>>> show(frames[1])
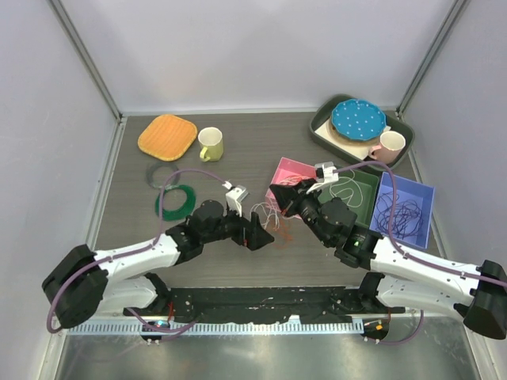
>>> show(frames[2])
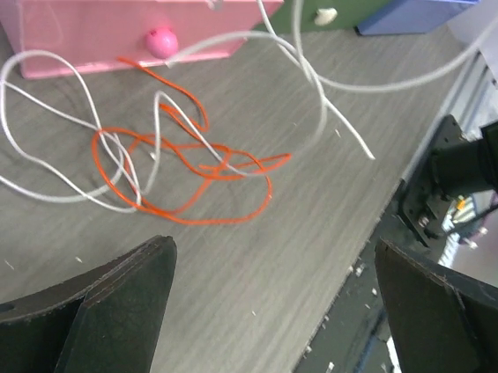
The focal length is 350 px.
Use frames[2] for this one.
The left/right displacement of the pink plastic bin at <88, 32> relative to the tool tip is 9.8cm left.
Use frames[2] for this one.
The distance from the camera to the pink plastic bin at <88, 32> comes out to 18.1cm.
